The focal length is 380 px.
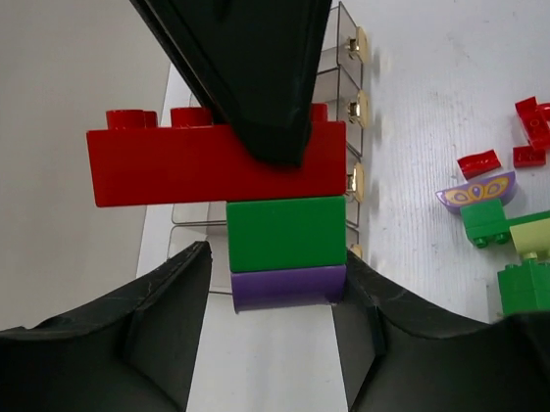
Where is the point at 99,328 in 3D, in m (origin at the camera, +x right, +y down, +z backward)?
(-0.031, 0.022, -0.068)

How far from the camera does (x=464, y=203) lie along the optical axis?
0.324 metres

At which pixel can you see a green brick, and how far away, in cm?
[285,233], 10.3 cm

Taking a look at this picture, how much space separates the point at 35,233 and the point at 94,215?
0.077 meters

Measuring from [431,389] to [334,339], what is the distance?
0.356 m

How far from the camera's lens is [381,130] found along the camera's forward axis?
1.373 feet

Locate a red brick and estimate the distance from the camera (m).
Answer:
[214, 164], 0.097 m

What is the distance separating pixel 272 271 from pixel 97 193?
1.95 inches

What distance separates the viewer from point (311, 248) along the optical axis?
10.5 cm

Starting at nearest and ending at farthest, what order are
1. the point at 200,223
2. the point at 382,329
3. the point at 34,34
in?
the point at 382,329 < the point at 200,223 < the point at 34,34

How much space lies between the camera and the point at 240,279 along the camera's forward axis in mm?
106

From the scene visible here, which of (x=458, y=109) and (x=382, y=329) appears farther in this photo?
(x=458, y=109)

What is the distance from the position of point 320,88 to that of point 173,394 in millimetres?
396

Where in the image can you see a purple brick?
(287, 287)

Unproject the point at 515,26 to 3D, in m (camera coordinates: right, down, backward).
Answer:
(0.233, -0.174, -0.367)

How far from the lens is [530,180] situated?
0.327m

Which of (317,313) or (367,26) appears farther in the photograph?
(367,26)

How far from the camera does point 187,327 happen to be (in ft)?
0.390

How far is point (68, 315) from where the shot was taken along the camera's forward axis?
83mm

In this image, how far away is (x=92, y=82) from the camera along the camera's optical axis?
1.830 feet
